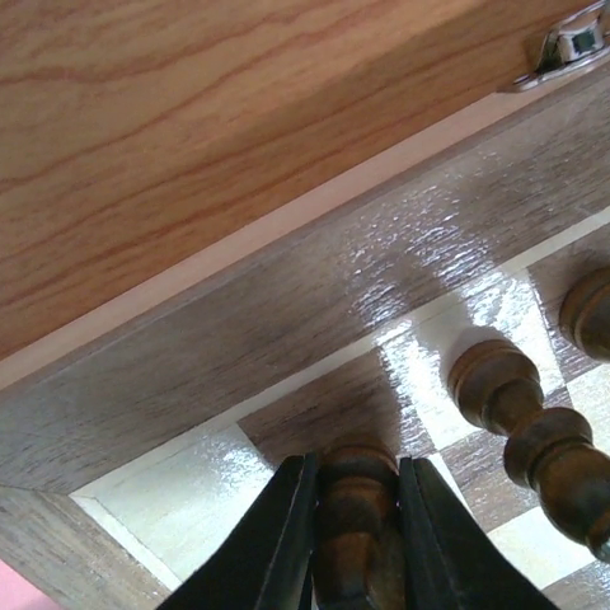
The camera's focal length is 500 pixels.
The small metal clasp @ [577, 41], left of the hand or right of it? right
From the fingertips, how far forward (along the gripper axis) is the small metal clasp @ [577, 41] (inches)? 1.1 in
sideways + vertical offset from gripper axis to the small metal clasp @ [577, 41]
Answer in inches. right: 1.5 in, up: 3.1 in
